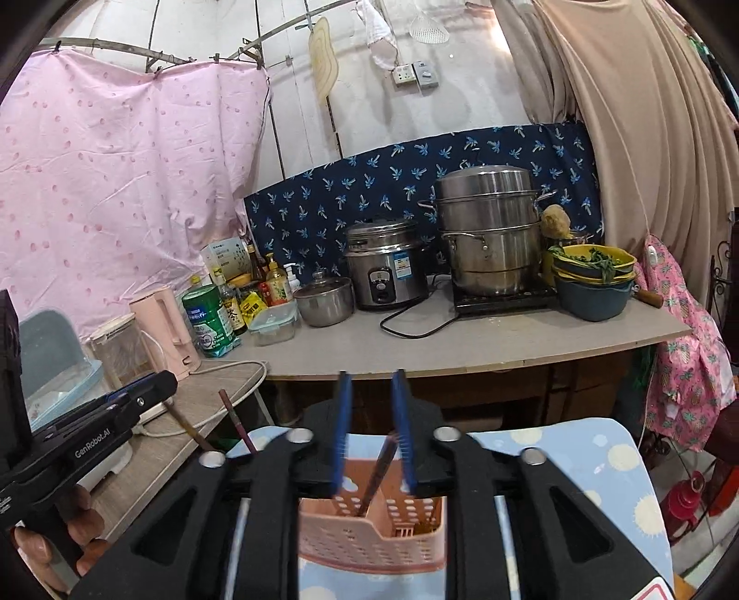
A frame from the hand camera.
As seen in the photo, which lies farther from the camera: the point at x=594, y=271 or the point at x=198, y=123?
the point at x=198, y=123
For my depth test, please say which of the point at x=154, y=334 and the point at x=454, y=289 is the farther object.
the point at x=454, y=289
Which one is closer to the lens, the point at x=294, y=123 or the point at x=228, y=468, in this image?
the point at x=228, y=468
What's the camera depth reading for the point at x=374, y=272? I need it in centimeters.
approx. 82.2 centimeters
How far off is the point at x=154, y=334 from the point at x=594, y=271? I need it in centimeters.
approx. 103.1 centimeters
